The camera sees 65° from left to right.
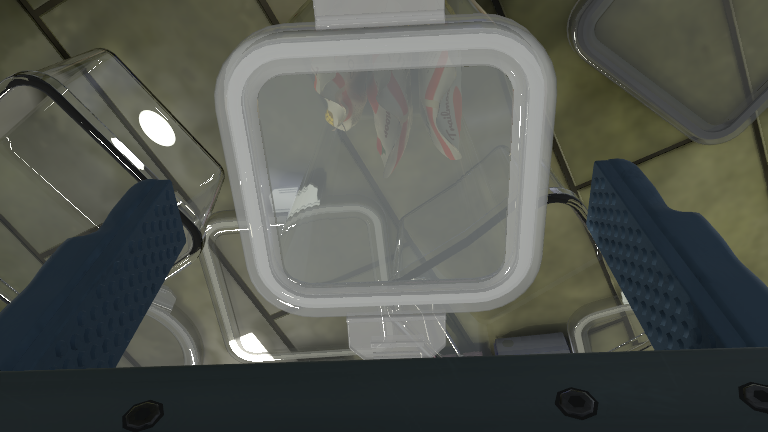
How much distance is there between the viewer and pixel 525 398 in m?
0.070

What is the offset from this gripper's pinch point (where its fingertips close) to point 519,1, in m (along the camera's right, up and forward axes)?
(0.066, 0.100, 0.130)

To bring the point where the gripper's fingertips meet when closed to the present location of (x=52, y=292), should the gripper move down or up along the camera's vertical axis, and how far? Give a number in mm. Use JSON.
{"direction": "down", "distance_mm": 18}

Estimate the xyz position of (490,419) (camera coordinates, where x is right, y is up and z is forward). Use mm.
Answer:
(12, -23, 68)

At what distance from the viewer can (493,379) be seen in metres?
0.073

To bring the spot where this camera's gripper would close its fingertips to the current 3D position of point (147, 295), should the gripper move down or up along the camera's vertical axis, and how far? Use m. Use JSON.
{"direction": "down", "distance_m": 0.022}

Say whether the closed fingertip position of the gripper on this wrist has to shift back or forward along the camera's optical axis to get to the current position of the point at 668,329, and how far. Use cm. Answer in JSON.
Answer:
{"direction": "back", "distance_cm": 4.9}

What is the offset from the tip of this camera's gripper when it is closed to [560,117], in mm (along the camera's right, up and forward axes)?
(95, 49, 159)

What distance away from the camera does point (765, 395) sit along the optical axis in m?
0.068

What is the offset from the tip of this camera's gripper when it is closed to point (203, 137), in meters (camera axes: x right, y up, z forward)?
(-0.098, 0.039, 0.167)

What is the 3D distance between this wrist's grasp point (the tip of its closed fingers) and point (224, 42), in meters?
0.183

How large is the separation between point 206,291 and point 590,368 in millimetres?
339

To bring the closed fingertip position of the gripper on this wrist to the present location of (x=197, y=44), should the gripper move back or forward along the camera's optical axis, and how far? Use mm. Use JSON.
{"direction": "forward", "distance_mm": 143}

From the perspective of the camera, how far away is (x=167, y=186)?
0.158 m

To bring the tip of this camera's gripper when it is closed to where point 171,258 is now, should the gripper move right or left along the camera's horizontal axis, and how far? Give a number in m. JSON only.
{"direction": "left", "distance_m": 0.055}

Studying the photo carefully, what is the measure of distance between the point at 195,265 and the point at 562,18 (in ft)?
0.827

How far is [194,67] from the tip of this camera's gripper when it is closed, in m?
0.192

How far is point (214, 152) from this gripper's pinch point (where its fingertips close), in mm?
198

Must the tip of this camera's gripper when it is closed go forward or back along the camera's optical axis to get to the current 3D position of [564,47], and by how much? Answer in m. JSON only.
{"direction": "forward", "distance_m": 0.141}
